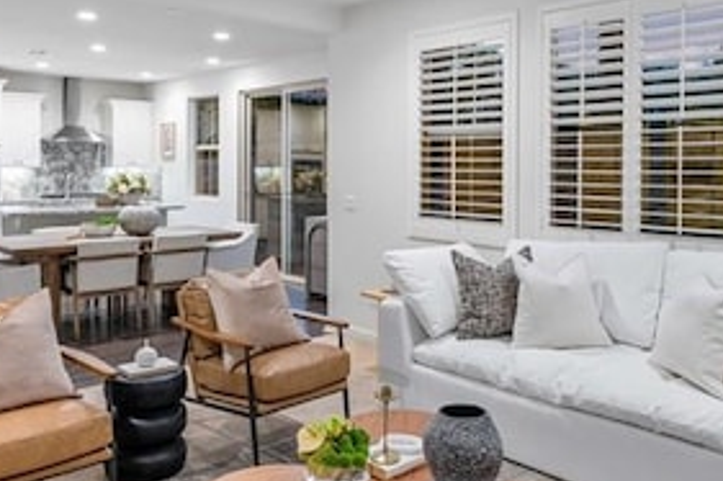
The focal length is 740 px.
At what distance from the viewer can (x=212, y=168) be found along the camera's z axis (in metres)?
9.99

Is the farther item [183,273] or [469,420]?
[183,273]

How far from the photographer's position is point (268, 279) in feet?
12.6

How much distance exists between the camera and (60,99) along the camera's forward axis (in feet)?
32.5

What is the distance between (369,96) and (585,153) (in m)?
1.95

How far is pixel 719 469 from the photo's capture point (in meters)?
2.90

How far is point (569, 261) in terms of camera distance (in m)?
3.98

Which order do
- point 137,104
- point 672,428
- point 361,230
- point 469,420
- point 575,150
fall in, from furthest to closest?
1. point 137,104
2. point 361,230
3. point 575,150
4. point 672,428
5. point 469,420

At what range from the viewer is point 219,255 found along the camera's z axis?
20.6 ft

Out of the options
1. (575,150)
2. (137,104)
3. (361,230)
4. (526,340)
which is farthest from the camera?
(137,104)

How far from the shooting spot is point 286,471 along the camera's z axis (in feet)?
8.41

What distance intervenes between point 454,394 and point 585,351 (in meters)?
0.68

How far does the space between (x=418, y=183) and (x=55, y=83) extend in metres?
6.56

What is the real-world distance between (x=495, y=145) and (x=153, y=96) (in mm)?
7217

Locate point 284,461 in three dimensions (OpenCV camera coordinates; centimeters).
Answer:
(-37, 102, 358)

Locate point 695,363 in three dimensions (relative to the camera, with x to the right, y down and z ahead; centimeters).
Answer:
(136, 49, 316)

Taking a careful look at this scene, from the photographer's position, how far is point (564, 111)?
4.61m

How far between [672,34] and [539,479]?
96.5 inches

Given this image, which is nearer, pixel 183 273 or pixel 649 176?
pixel 649 176

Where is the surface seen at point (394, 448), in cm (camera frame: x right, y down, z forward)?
(11, 72, 269)

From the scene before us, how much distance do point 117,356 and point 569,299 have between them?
3356 millimetres

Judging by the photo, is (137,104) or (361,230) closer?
(361,230)

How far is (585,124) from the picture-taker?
177 inches
